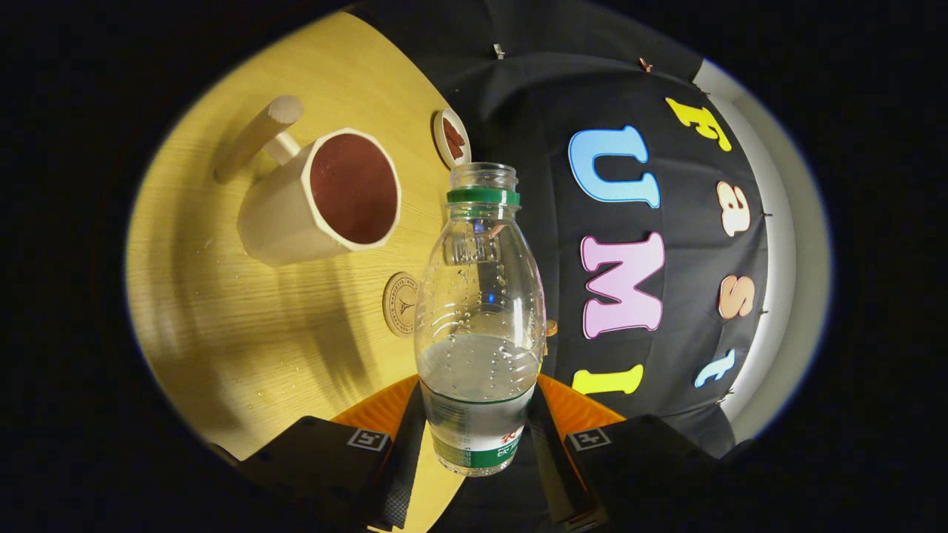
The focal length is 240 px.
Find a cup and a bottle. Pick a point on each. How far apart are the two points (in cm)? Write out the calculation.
Cup: at (311, 220), depth ≈ 8.1 cm
Bottle: at (478, 312), depth ≈ 9.0 cm
Difference across the image ≈ 8.1 cm
Depth difference = 9.0 - 8.1 = 0.9 cm
Total distance = √(difference across the image² + depth difference²) = √(8.1² + 0.9²) = 8.1 cm
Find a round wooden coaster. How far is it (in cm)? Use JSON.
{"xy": [400, 295], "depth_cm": 30.5}
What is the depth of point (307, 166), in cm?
7.2
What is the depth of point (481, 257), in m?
0.091
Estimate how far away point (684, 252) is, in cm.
60.1
